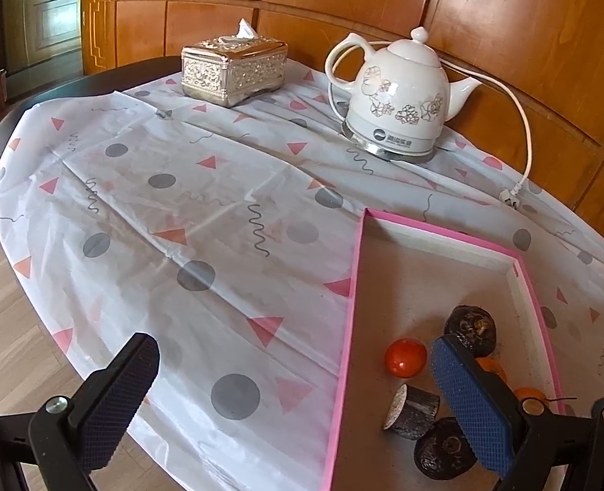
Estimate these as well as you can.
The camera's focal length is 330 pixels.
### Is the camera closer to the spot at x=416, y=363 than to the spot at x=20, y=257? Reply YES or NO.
YES

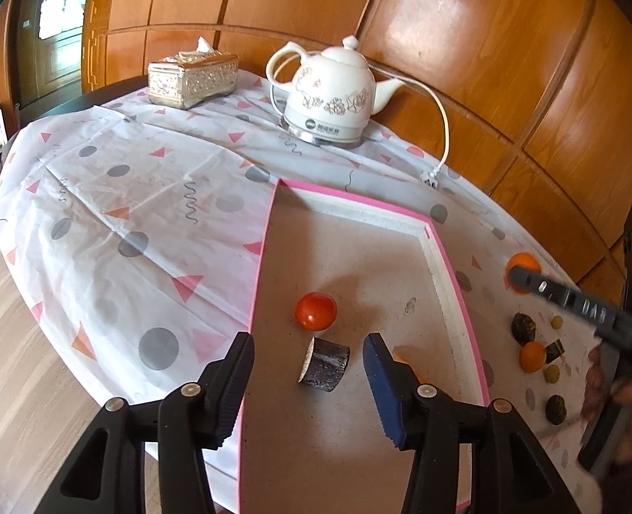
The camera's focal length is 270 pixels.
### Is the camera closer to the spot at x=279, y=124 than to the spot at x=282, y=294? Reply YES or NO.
NO

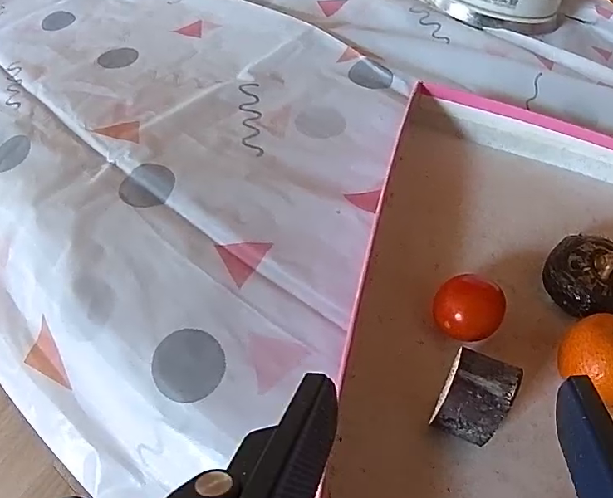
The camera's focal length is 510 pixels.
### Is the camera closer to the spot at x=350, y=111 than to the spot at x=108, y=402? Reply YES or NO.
NO

